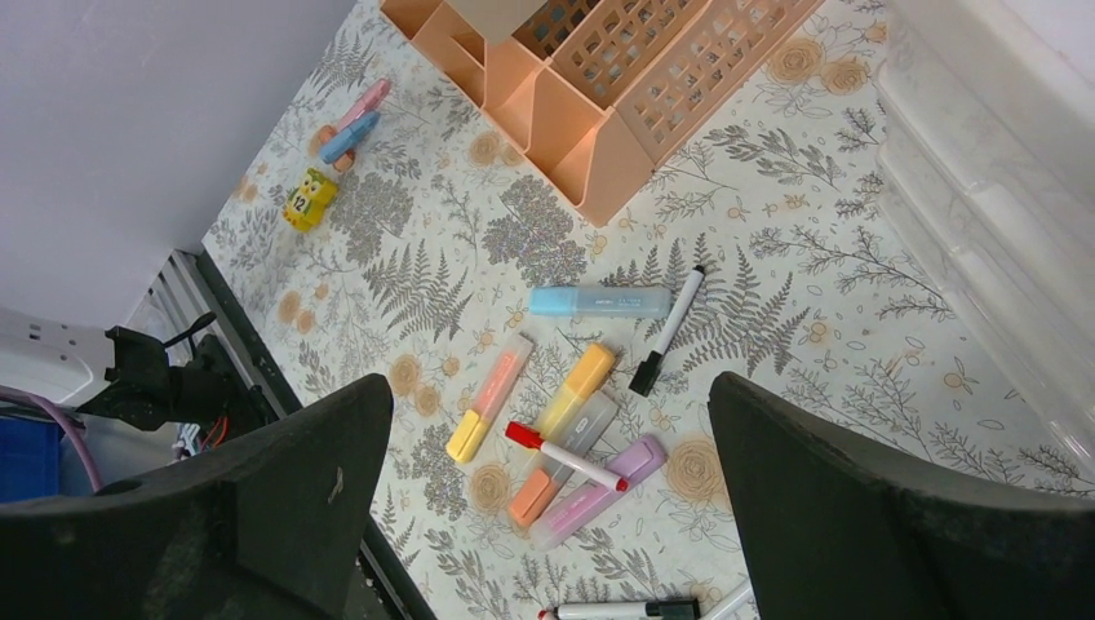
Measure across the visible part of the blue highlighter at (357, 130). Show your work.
Actual size ≈ 8.3 cm
Opposite edges: (321, 158), (378, 115)
Apparent size = √((378 − 321)² + (158 − 115)²) = 71 px
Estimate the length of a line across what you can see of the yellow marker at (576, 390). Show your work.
Actual size ≈ 8.4 cm
Opposite edges: (543, 437), (606, 349)
Apparent size = √((606 − 543)² + (437 − 349)²) = 108 px
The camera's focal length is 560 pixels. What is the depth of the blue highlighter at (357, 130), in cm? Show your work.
Depth = focal length × actual size / apparent size = 560 × 8.3 / 71 = 65.5 cm
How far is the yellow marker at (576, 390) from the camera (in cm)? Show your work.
Depth = focal length × actual size / apparent size = 560 × 8.4 / 108 = 43.6 cm
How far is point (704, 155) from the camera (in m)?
0.44
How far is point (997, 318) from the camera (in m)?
0.27
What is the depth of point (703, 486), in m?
0.38
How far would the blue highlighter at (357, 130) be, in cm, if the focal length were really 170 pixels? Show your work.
Depth = focal length × actual size / apparent size = 170 × 8.3 / 71 = 19.9 cm
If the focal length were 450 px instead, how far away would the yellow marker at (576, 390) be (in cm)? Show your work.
Depth = focal length × actual size / apparent size = 450 × 8.4 / 108 = 35.0 cm
